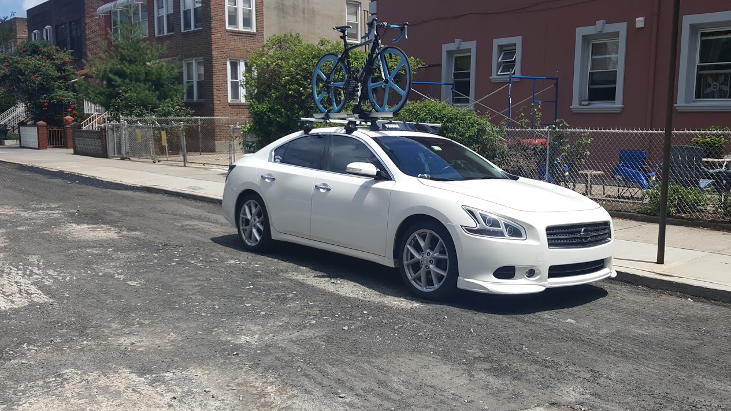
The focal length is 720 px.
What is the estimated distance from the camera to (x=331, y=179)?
25.2ft

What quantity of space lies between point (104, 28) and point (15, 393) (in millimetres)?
37936

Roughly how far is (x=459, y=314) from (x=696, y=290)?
2.64 meters

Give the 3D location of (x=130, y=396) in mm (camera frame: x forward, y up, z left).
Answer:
(4390, -1139, 1396)

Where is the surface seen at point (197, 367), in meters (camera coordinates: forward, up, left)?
(4.86, -1.08, 1.11)

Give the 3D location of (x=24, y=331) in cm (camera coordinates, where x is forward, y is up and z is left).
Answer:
(572, -97, 262)

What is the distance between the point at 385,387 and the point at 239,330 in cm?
162

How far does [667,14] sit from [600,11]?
60.3 inches

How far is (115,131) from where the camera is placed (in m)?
27.6

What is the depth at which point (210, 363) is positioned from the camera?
4.93 meters

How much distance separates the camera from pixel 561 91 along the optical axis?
52.2 feet

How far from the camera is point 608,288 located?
731 centimetres

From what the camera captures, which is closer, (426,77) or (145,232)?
(145,232)

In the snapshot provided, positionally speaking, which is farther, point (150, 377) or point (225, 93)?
point (225, 93)

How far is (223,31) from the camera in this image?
98.2 feet

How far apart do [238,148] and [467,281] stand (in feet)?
74.6

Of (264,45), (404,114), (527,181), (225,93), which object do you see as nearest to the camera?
(527,181)

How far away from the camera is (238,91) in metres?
30.8

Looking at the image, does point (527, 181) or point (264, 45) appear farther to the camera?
point (264, 45)

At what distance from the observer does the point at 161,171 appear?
21.0 meters

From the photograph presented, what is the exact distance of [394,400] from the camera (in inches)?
169

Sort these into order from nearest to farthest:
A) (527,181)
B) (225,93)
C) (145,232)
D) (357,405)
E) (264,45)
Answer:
(357,405)
(527,181)
(145,232)
(264,45)
(225,93)

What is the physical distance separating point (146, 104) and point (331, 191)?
73.6 ft
